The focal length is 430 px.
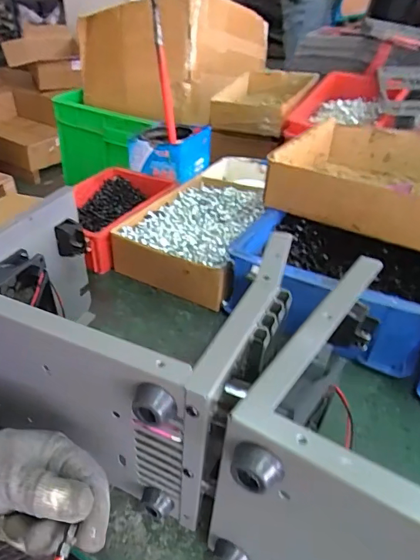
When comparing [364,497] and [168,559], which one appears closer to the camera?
[364,497]

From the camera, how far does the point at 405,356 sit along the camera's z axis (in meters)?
0.429

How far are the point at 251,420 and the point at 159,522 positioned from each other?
15.6 cm

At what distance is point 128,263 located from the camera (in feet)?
1.803

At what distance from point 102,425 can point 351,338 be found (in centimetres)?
19.0

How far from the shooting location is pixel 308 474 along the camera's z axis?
0.184m

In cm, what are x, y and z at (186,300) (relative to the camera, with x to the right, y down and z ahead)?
(-3.3, 2.9, 52.7)

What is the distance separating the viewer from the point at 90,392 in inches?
9.97

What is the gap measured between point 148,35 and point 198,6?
0.152 meters

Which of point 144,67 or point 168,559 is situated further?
point 144,67

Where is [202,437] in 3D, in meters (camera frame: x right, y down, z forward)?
(-0.005, 0.088, 0.226)

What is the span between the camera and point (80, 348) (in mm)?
232

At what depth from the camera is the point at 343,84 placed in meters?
0.889

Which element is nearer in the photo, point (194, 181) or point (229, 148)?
point (194, 181)

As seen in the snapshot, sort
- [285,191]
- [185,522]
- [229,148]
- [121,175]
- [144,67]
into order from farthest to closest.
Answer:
[144,67], [229,148], [121,175], [285,191], [185,522]

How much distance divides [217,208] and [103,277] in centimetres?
18.8

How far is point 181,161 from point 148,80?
20.80 inches

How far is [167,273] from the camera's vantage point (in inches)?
20.60

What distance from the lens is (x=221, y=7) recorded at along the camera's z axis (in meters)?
1.182

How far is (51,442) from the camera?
0.810ft

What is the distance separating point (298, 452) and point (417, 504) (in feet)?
0.155

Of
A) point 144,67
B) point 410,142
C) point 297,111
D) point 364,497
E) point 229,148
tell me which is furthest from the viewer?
point 144,67

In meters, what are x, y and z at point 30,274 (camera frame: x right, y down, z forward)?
(-0.159, -0.003, 0.364)
